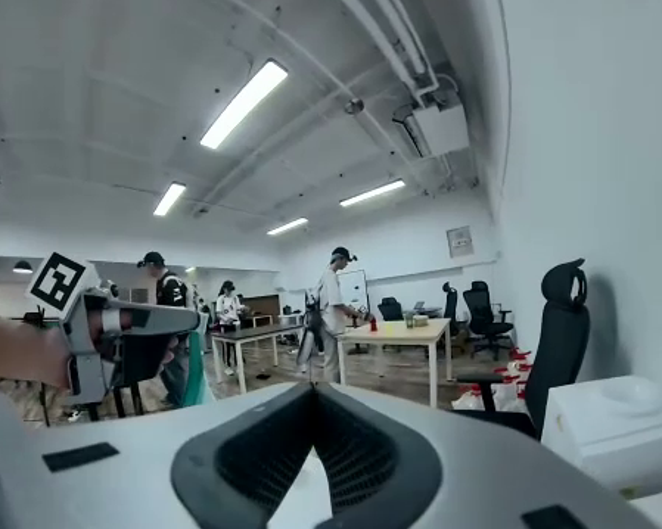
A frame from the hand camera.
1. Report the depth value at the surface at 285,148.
3.10 m
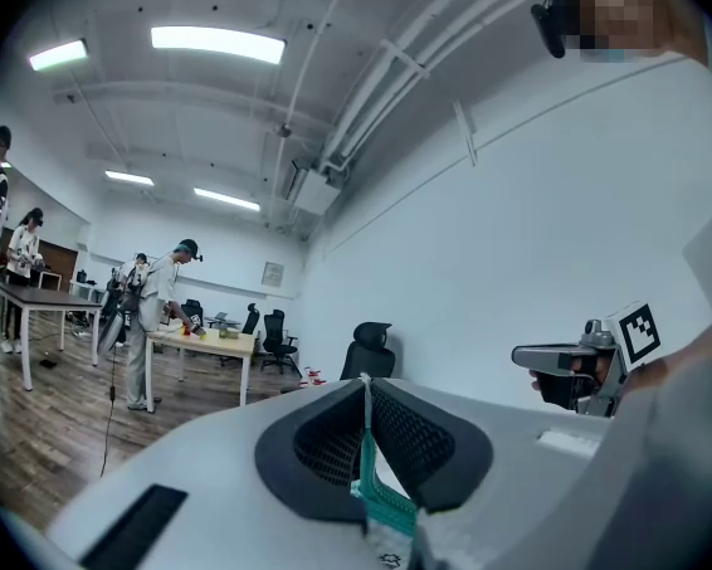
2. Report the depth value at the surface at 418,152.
1.38 m
